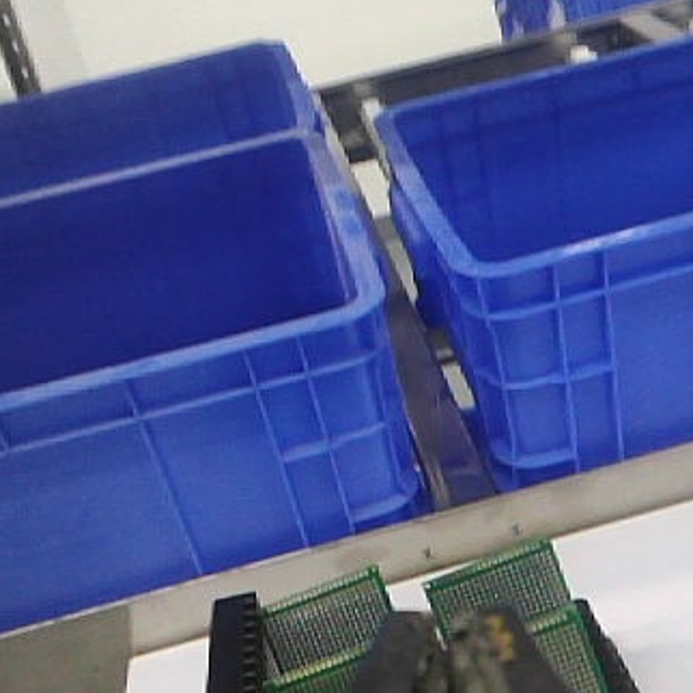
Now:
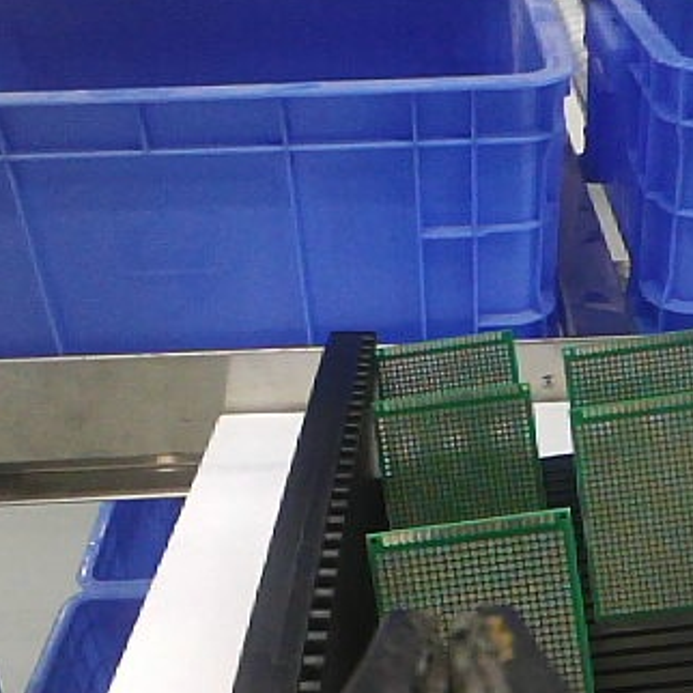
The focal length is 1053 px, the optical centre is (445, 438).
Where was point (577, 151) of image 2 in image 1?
[413, 300]
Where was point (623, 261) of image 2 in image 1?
[472, 409]
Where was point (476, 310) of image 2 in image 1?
[347, 508]
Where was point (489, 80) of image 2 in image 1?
[311, 322]
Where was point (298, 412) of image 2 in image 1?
[202, 638]
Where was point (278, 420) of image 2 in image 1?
[186, 650]
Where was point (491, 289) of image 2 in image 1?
[357, 484]
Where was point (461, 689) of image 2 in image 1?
on the gripper
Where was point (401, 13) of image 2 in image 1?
[221, 217]
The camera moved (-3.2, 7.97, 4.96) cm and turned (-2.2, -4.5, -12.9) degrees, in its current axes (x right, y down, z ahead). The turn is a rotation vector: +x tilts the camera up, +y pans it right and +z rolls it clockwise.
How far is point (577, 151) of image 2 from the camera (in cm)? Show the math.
Match in image 1: (413, 300)
Lens distortion: small
Corrected for the turn = (413, 300) rotated by (2.2, 4.5, 12.9) degrees = (532, 264)
Shift in y = 264 - 151 = 113 px
Pixels from centre = 264 - 438 = -174 px
Depth = (focal length * move down - pixels from centre * move ahead) / shift = (1053 * 7.97 - (-174) * 4.96) / 113 = (8392.41 - (-863.04)) / 113 = 9255.45 / 113 = 81.9 cm
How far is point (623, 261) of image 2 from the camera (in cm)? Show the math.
Match in image 1: (472, 409)
Lens distortion: small
Corrected for the turn = (472, 409) rotated by (2.2, 4.5, 12.9) degrees = (565, 385)
Shift in y = 385 - 261 = 124 px
Pixels from centre = 385 - 438 = -53 px
Depth = (focal length * move down - pixels from centre * move ahead) / shift = (1053 * 7.97 - (-53) * 4.96) / 124 = (8392.41 - (-262.88)) / 124 = 8655.29 / 124 = 69.8 cm
